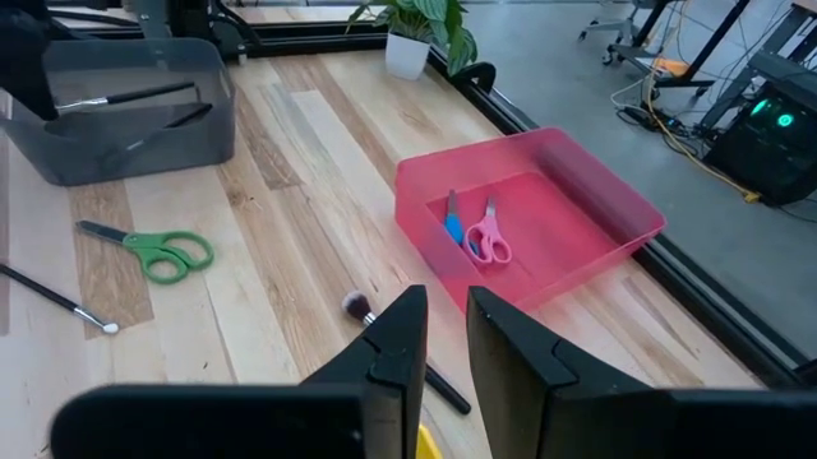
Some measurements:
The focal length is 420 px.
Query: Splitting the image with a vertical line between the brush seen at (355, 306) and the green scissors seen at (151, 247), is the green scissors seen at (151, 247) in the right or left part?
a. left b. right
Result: a
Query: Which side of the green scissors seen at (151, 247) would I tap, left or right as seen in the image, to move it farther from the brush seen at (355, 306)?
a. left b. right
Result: b
